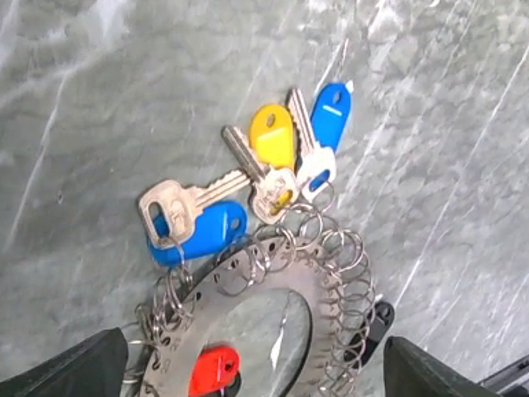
How far forward of the tool tip is the red key at pixel x=215, y=371, along the tool axis? No need to be exact. Write numbers in words.
Five centimetres
What's the left-right separation from the fingertips to the blue key at pixel x=331, y=111? No need to be exact. Write numbers in words.
Three centimetres to the right
gripper to the red key at pixel x=215, y=371: go left or go right?
Left
Tell me the distance from the viewpoint to the yellow key at pixel x=272, y=135. No need to be exact. Write numbers in words.
Twenty-three centimetres
